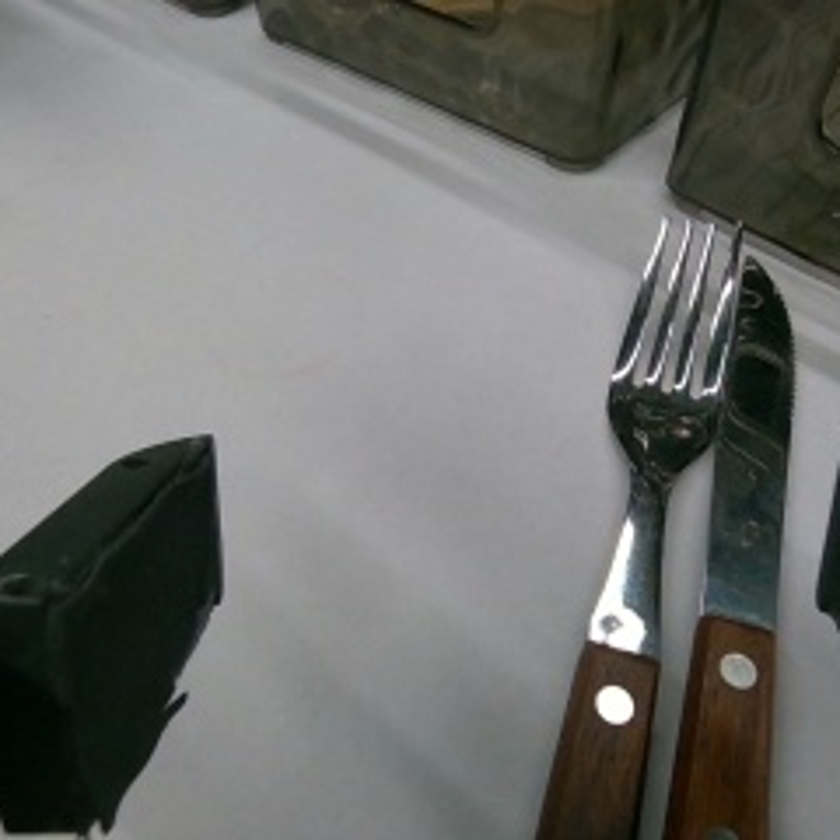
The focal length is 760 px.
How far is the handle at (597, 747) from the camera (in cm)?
11.2
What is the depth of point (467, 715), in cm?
12.7
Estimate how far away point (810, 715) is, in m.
0.13
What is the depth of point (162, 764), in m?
0.12
